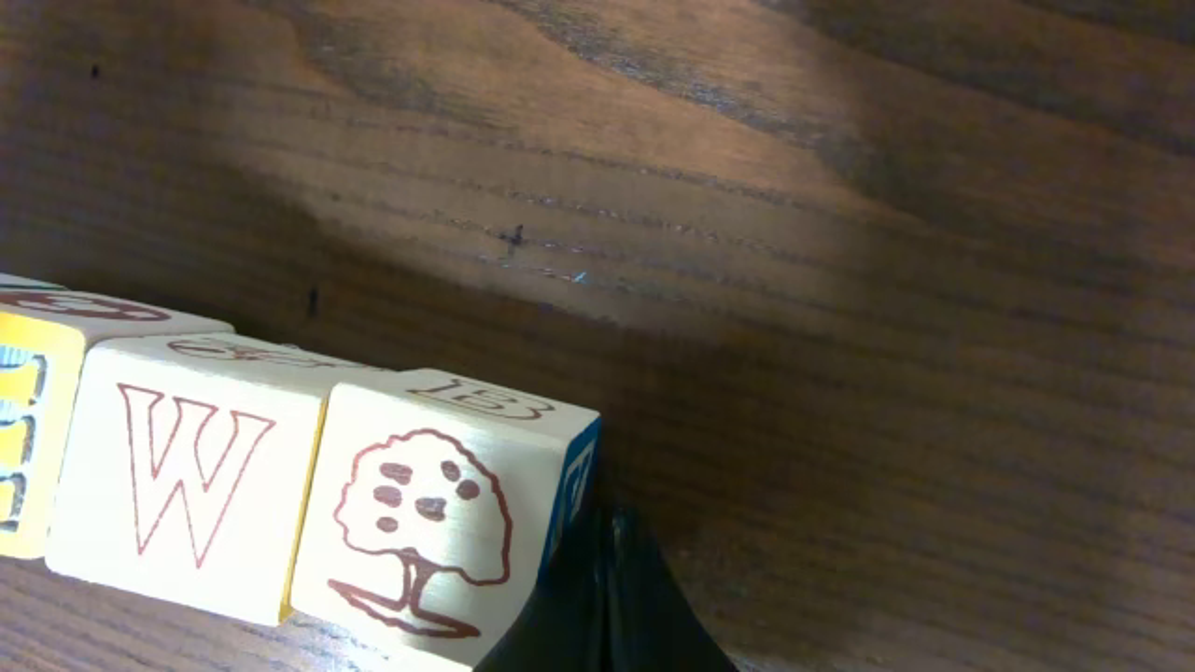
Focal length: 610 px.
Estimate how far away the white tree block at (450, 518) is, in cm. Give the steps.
Physical size: about 3.0 cm
Endpoints: (312, 489), (555, 541)
Size in the image = sqrt((555 - 312)^2 + (541 - 489)^2) = 249 px
Depth = focal length * physical size / size in the image = 610 * 3.0 / 249 = 7.3 cm
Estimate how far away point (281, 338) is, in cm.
10.8
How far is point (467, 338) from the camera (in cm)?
10.2
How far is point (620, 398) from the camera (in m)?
0.098
